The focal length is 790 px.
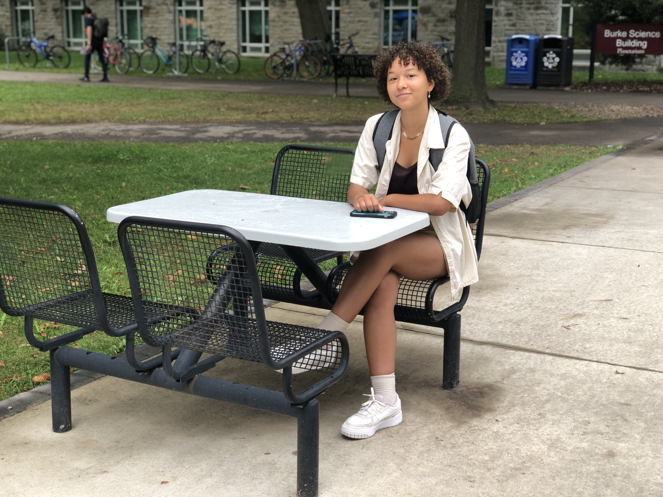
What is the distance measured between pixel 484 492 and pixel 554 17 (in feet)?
87.8

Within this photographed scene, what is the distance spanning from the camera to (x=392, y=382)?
3.20 meters

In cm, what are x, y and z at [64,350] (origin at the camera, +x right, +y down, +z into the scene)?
(-106, 40, 314)

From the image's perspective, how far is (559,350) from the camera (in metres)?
4.00

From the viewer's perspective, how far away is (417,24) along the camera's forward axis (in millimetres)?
29969

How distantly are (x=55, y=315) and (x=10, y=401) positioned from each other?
2.13ft

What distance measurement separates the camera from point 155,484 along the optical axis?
2771mm

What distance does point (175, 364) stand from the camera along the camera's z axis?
2.95 metres

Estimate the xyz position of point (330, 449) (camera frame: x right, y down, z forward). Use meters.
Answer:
(0.00, 0.77, 3.04)

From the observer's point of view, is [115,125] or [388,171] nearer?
[388,171]

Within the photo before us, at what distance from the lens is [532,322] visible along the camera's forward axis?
4.42 metres

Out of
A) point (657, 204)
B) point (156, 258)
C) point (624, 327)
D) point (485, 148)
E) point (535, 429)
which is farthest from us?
point (485, 148)

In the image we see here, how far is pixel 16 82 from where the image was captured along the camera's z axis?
21.0m

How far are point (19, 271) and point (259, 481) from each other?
1.18 metres

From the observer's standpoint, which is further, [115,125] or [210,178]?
[115,125]

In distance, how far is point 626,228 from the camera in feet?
21.2

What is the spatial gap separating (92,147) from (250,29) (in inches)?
996

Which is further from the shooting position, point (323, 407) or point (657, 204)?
point (657, 204)

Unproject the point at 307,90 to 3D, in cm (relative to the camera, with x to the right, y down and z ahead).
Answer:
(-58, -386, 1938)

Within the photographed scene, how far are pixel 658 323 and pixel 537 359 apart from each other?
916mm

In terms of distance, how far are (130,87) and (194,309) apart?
18.2m

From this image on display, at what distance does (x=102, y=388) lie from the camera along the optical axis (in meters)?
3.60

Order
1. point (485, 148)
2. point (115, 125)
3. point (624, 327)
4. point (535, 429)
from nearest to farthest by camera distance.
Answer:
point (535, 429)
point (624, 327)
point (485, 148)
point (115, 125)
